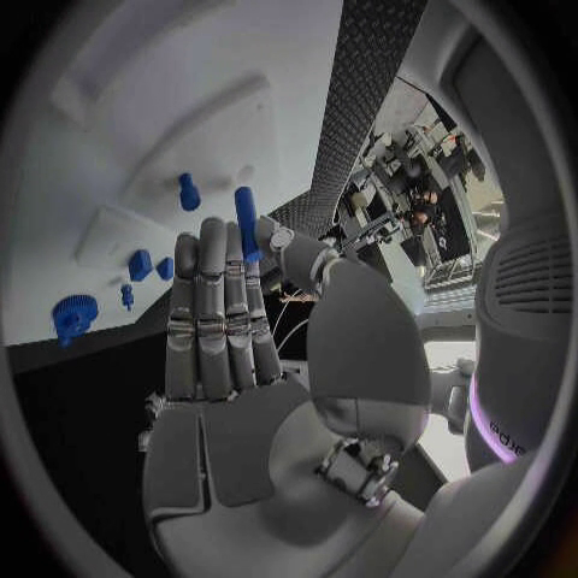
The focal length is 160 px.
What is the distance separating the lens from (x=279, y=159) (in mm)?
137

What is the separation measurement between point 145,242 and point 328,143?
20.9 centimetres

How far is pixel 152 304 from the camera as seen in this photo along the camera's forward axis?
0.780 feet

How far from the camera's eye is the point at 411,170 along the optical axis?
4.938 feet

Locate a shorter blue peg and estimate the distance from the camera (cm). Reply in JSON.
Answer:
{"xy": [187, 192], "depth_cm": 8.5}

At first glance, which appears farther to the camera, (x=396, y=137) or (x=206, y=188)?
(x=396, y=137)

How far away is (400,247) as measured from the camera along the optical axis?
2544 mm

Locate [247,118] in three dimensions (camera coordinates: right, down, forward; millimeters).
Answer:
(-24, -88, 80)

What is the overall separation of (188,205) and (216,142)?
0.125 feet

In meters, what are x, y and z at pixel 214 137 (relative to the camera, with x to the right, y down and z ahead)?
(-0.044, -0.077, 0.080)

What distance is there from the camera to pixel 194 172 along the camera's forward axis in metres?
0.09

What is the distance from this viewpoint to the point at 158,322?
0.35 m

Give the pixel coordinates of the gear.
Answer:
(76,316)

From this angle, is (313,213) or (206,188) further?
(313,213)

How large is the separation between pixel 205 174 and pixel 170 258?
9.7cm

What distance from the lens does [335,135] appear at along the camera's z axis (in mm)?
144

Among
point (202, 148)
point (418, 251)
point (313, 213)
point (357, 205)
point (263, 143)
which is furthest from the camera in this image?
point (418, 251)

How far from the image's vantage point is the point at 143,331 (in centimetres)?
33.4

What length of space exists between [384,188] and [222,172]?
2.85m
